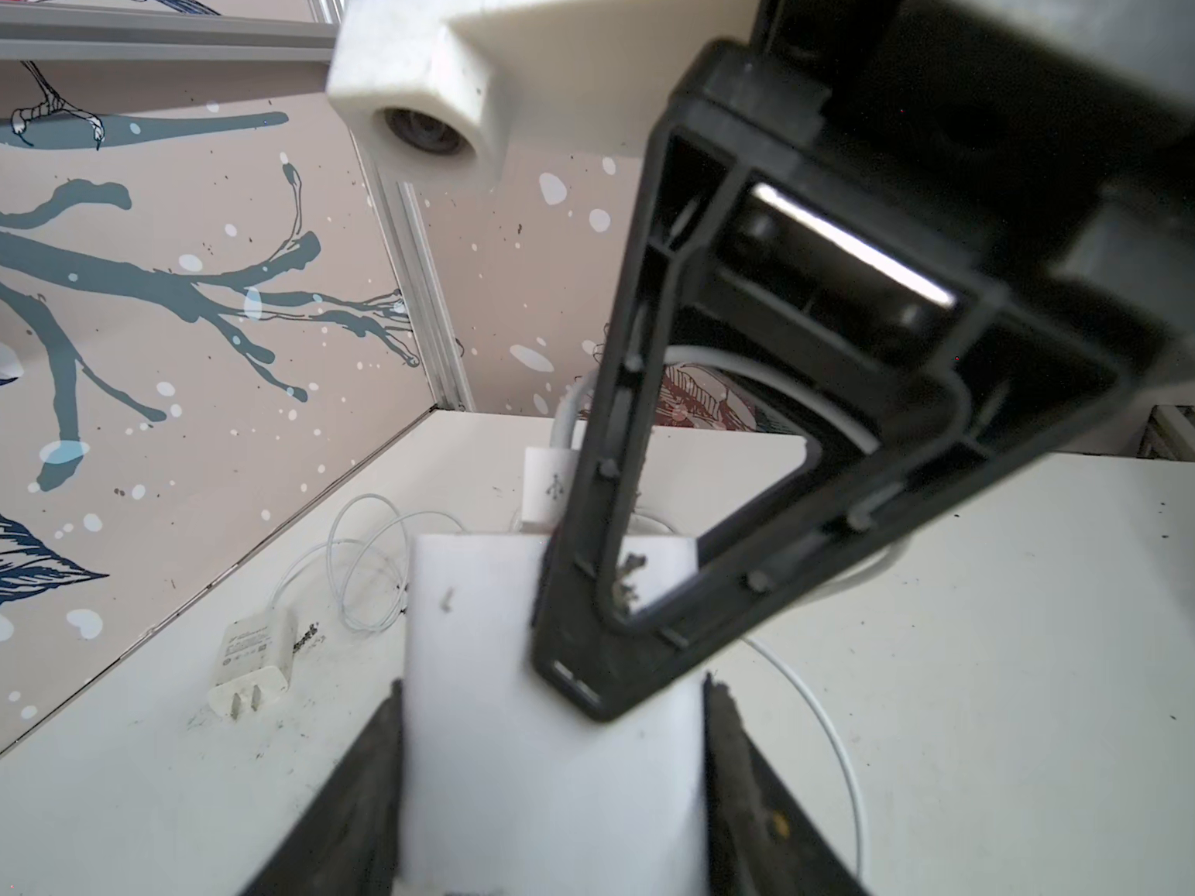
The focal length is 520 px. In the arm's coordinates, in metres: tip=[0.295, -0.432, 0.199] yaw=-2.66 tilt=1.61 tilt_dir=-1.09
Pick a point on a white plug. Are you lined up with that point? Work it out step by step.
White plug: pixel (252, 665)
Where the gripper would land if lowered vertically: (542, 722)
Gap right in the image ≈ -0.230 m
Gap up in the image ≈ 0.190 m
Image right, in the arm's axes = (cos(yaw), sin(yaw)) = (cos(-2.66), sin(-2.66)) = (-0.886, -0.463)
Image up, in the arm's axes = (-sin(yaw), cos(yaw)) = (0.463, -0.886)
Move = gap right × image right + gap up × image up = -0.230 × (-0.886, -0.463) + 0.190 × (0.463, -0.886) = (0.292, -0.062) m
Goal = tip + move = (0.295, -0.432) + (0.292, -0.062) = (0.587, -0.494) m
Distance to move = √(0.292² + (-0.062)²) = 0.299 m
Lined up (within 0.02 m)? 0.299 ≥ 0.02, so no
